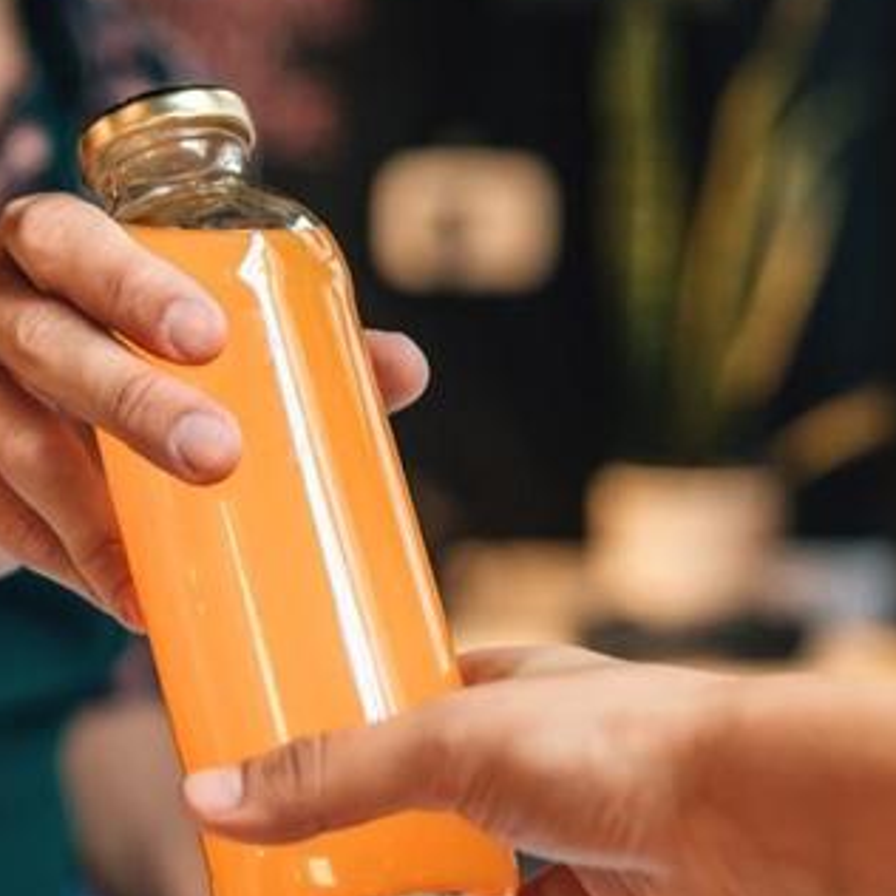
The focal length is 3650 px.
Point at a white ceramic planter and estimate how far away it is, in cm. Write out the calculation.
Position in the image: (681, 542)
Opposite edges: (591, 554), (784, 525)
Apparent size = √((784 − 591)² + (554 − 525)²) = 195 px
Real size ≈ 13.2 cm
Distance from the camera = focal length × real size ÷ apparent size = 3650 × 13.2 ÷ 195 = 247.1 cm
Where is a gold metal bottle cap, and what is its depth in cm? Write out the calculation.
Position in the image: (163, 117)
Opposite edges: (77, 140), (245, 103)
Apparent size = √((245 − 77)² + (140 − 103)²) = 172 px
Real size ≈ 3.6 cm
Distance from the camera = focal length × real size ÷ apparent size = 3650 × 3.6 ÷ 172 = 76.4 cm
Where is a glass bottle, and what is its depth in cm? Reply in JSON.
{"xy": [284, 557], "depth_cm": 75.5}
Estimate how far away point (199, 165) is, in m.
0.779
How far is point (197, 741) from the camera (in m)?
0.761
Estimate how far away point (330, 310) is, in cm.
78.4
